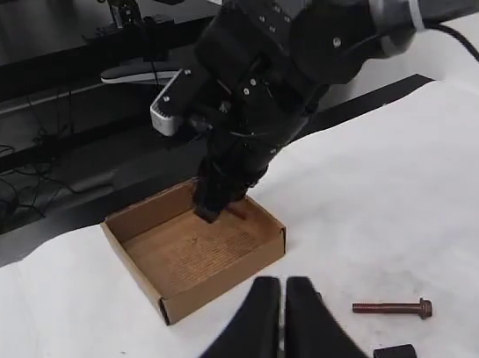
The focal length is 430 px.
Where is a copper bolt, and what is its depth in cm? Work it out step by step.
Location: (422, 309)
Endpoints: (352, 308), (431, 308)
Size in pixels = 431 - 352 = 79 px
Real size ≈ 7.2 cm
Distance from the camera = focal length × real size / size in pixels = 430 × 7.2 / 79 = 39.2 cm
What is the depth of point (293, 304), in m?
0.097
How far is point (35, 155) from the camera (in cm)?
195.6
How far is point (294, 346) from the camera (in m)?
0.090
